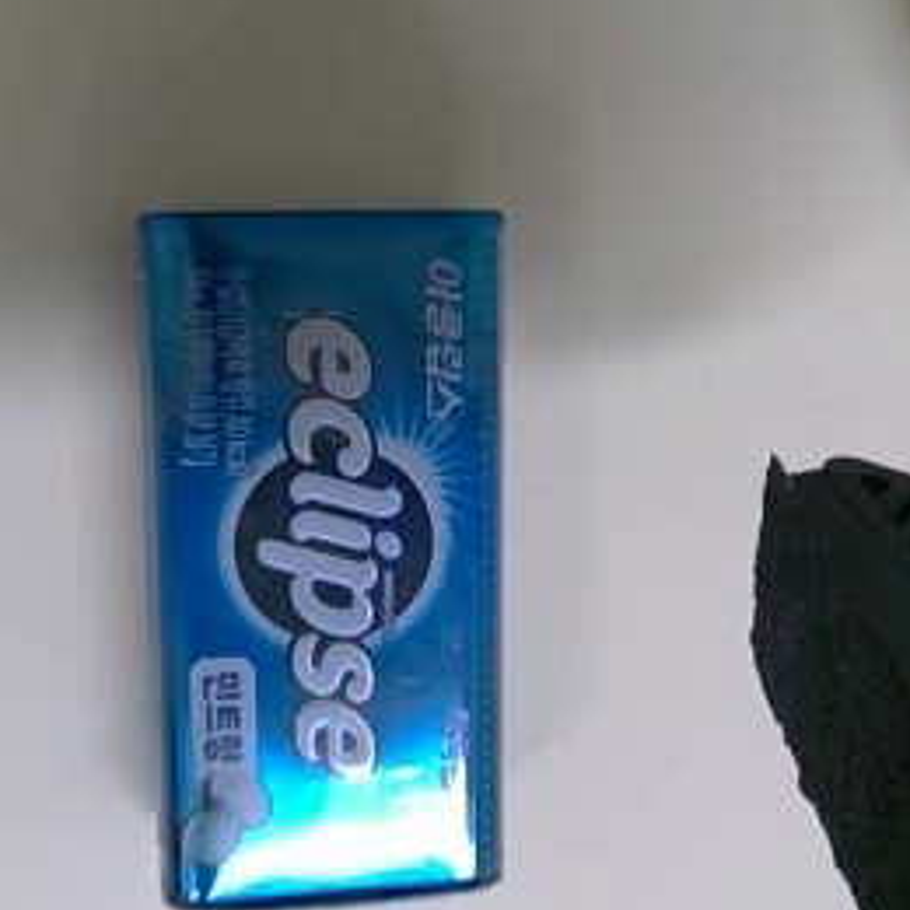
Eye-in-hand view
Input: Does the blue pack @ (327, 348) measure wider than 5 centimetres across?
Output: nope
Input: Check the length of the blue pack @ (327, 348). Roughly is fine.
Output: 8 centimetres
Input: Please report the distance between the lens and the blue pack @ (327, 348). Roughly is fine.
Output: 15 centimetres
